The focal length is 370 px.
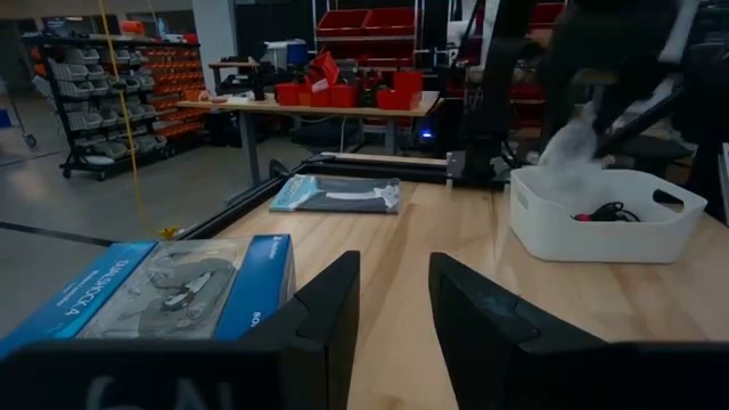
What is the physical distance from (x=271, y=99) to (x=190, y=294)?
2.847m

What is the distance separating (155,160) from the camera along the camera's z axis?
469.2 centimetres

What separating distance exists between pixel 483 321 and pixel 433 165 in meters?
0.769

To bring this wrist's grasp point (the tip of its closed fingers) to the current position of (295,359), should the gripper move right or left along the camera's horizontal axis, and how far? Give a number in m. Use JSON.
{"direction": "left", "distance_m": 0.019}

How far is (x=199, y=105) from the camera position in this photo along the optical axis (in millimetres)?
2894

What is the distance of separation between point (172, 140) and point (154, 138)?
0.245m

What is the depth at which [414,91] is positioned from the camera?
2194 mm

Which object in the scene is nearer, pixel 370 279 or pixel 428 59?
pixel 370 279

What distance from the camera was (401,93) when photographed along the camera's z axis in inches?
87.10

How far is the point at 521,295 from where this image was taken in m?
0.401

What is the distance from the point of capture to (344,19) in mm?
4741

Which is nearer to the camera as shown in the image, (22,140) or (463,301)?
(463,301)

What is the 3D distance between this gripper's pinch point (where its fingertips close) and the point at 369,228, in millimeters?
456

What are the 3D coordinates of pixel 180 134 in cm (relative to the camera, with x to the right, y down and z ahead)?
(-260.7, -103.0, 512.3)

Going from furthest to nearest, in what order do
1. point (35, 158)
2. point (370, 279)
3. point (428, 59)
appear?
point (35, 158) > point (428, 59) > point (370, 279)

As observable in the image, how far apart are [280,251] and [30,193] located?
181.29 inches

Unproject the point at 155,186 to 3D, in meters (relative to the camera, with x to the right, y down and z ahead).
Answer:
(-2.192, -0.233, 3.794)

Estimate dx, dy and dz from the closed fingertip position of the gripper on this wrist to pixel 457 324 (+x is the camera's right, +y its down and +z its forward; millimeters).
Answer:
(10, 7, -27)

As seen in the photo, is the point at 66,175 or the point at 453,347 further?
the point at 66,175

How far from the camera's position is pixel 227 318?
272mm

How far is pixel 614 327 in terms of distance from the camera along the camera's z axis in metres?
0.351

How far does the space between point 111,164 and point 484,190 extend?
4.470 m

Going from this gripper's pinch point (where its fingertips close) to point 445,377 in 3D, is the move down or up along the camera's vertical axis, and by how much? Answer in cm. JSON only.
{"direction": "down", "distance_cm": 11.8}

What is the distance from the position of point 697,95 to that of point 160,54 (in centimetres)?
568.5

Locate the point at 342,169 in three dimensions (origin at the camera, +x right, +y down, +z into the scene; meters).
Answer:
(-0.056, -0.089, 0.828)

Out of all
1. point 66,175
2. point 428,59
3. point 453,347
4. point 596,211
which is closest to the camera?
point 453,347

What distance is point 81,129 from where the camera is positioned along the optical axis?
150.44 inches
